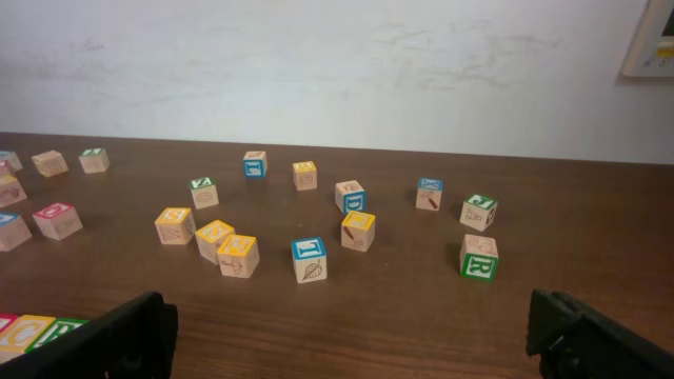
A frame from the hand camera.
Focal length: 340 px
- Is the block at 478,247 less than 6 cm wide from edge to edge?
= Yes
- To place the blue-faced cube at 350,191 at the block at 478,247, which direction across the image would it travel, left or right?
= right
